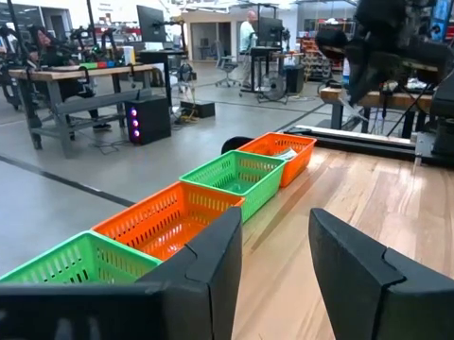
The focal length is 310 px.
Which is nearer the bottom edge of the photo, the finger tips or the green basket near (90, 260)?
the green basket near (90, 260)
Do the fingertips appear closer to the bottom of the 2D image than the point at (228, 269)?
no
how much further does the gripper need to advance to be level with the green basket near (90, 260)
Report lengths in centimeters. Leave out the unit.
17.4
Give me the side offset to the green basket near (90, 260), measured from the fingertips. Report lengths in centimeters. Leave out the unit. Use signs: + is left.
18.2
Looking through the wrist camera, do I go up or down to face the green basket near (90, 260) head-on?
down
